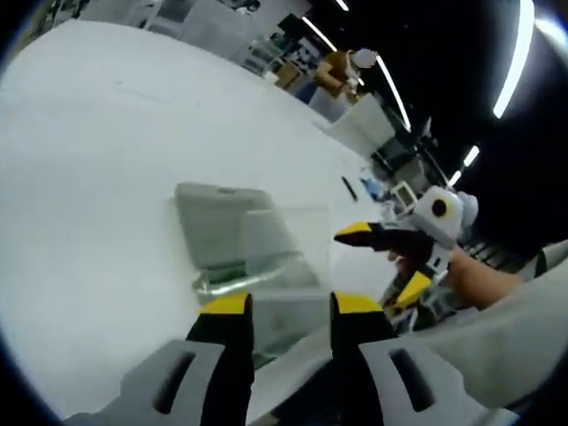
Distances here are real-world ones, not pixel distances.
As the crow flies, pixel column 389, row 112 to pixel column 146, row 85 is 198.8 inches.
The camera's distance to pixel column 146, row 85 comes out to 12.4 inches.
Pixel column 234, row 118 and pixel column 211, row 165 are 8.7 inches apart.
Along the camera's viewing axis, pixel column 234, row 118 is 19.3 inches out.
